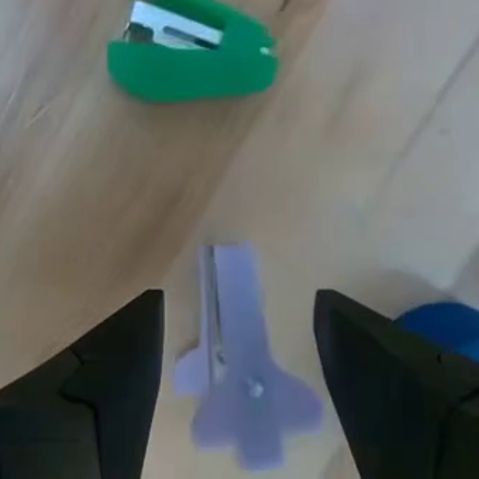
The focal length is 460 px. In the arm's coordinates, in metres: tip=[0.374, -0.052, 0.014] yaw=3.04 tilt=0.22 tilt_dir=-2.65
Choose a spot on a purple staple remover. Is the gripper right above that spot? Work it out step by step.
Purple staple remover: at (232, 351)
Where the gripper would land: (235, 297)
Offset right in the image ~ -0.003 m
Offset up in the image ~ -0.011 m
Image right, in the arm's axes = (cos(yaw), sin(yaw)) = (cos(3.04), sin(3.04)) = (-0.995, 0.101)
Image up, in the arm's axes = (-sin(yaw), cos(yaw)) = (-0.101, -0.995)
Move = offset right * image right + offset up * image up = -0.003 * (-0.995, 0.101) + (-0.011) * (-0.101, -0.995) = (0.004, 0.011) m
Target = tip + move = (0.374, -0.052) + (0.004, 0.011) = (0.378, -0.041) m
Length of the move = sqrt(0.004**2 + 0.011**2) = 0.012 m
Lined up (within 0.02 m)? 0.012 < 0.02, so yes
